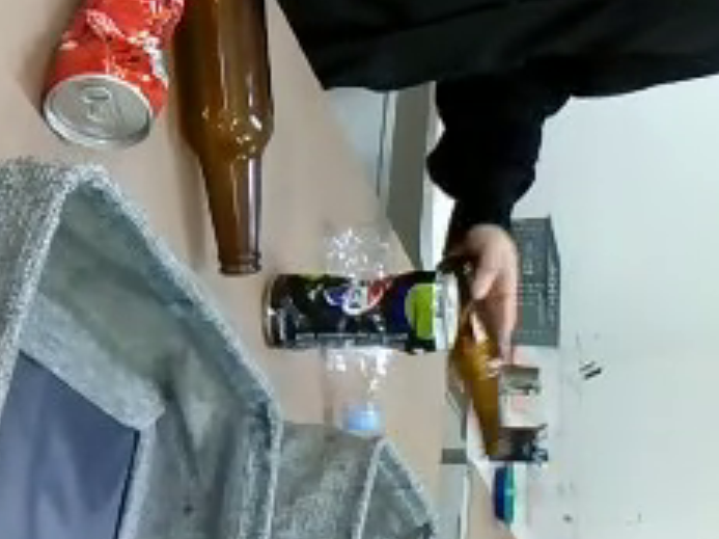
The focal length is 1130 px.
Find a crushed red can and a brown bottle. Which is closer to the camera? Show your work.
Crushed red can: at (107, 70), depth ≈ 50.4 cm
Brown bottle: at (225, 32), depth ≈ 63.7 cm
Comparison: 50.4 < 63.7
Answer: crushed red can
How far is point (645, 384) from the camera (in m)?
3.889
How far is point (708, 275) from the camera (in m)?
3.643
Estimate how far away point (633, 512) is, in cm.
374.0
